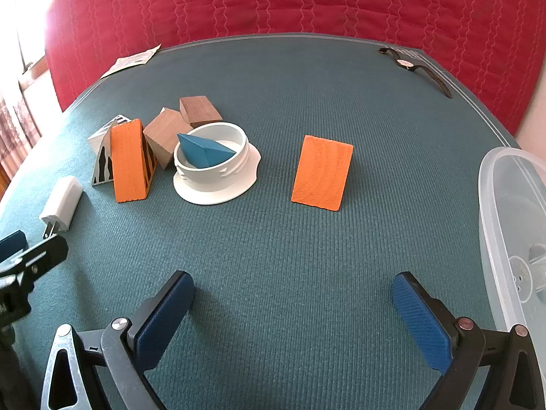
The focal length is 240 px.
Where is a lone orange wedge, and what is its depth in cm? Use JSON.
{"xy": [322, 173], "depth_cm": 13.6}
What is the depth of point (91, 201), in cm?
14.4
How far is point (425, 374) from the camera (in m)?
0.080
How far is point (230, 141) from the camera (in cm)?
15.8
